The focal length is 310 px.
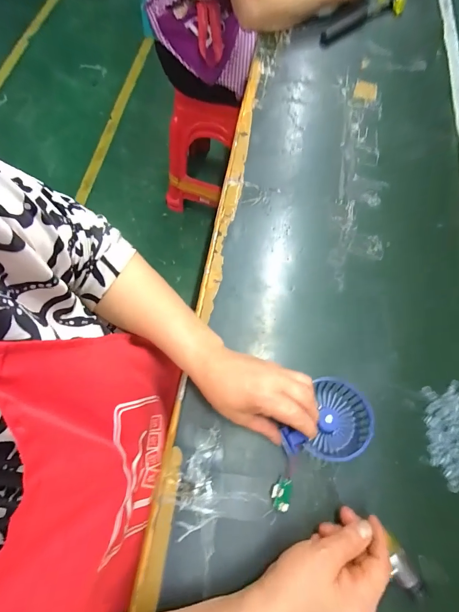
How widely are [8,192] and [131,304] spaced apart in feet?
0.49

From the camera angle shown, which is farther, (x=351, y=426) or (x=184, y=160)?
(x=184, y=160)

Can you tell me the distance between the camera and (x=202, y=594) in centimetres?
30.0

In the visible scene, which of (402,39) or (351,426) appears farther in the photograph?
(402,39)

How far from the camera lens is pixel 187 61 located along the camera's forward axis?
789 millimetres

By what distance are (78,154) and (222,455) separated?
1.52 m

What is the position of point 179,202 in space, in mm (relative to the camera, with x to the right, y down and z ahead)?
(-202, -422, 1302)

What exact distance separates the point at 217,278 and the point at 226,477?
0.840 feet

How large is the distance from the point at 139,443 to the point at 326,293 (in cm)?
30.8

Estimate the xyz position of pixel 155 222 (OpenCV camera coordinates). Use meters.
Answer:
(-0.311, -0.351, 1.344)

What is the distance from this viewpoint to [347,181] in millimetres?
524

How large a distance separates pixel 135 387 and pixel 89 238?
160mm

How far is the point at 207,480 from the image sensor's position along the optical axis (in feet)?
1.14

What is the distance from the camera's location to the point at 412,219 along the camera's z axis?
0.50m

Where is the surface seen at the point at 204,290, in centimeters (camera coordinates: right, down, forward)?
(-3.4, -2.0, 44.6)

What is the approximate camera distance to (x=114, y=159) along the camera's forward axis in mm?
1445

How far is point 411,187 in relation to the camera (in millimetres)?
543

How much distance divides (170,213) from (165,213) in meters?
0.03

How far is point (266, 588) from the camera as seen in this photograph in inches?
10.64

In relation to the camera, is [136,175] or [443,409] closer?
[443,409]

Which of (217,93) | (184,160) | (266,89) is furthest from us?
(184,160)

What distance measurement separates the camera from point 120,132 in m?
1.46

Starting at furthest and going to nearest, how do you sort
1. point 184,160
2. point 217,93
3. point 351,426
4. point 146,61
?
point 146,61 → point 184,160 → point 217,93 → point 351,426
